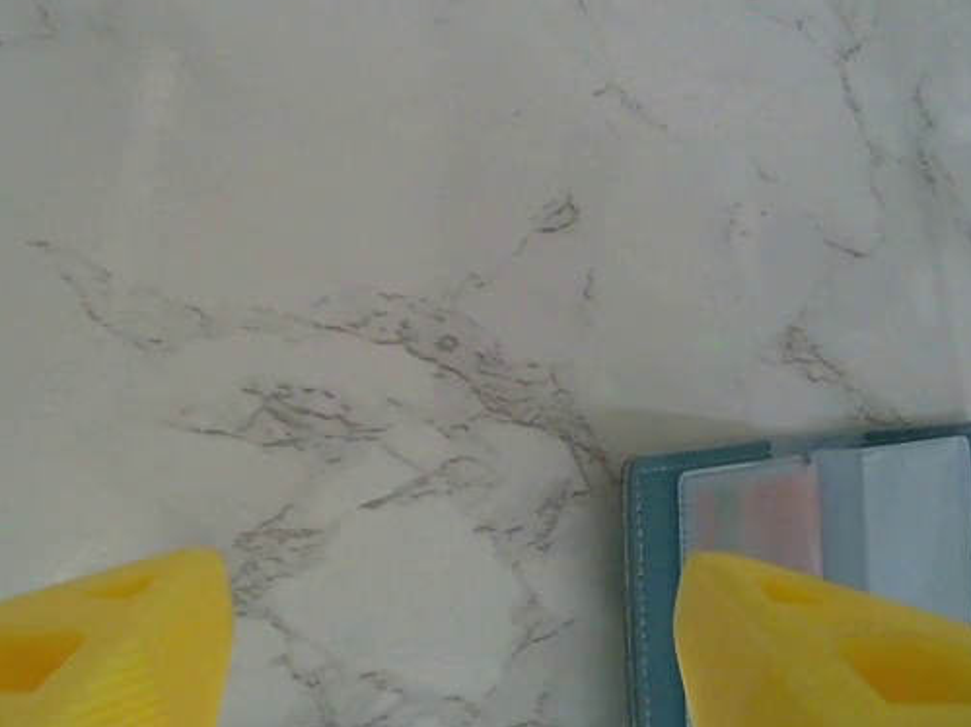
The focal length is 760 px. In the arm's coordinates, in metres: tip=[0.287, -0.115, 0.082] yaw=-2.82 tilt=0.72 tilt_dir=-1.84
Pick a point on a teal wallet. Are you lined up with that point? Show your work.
Teal wallet: at (829, 521)
Going straight down, the gripper lands at: (302, 512)
Gap right in the image ~ 0.142 m
Gap up in the image ~ -0.008 m
Image right, in the arm's axes = (cos(yaw), sin(yaw)) = (cos(-2.82), sin(-2.82)) = (-0.949, -0.316)
Image up, in the arm's axes = (-sin(yaw), cos(yaw)) = (0.316, -0.949)
Move = gap right * image right + gap up * image up = 0.142 * (-0.949, -0.316) + (-0.008) * (0.316, -0.949) = (-0.137, -0.037) m
New position = tip + move = (0.287, -0.115) + (-0.137, -0.037) = (0.150, -0.152) m
Distance to move = sqrt((-0.137)**2 + (-0.037)**2) = 0.142 m
Lined up (within 0.02 m)? 0.142 >= 0.02, so no
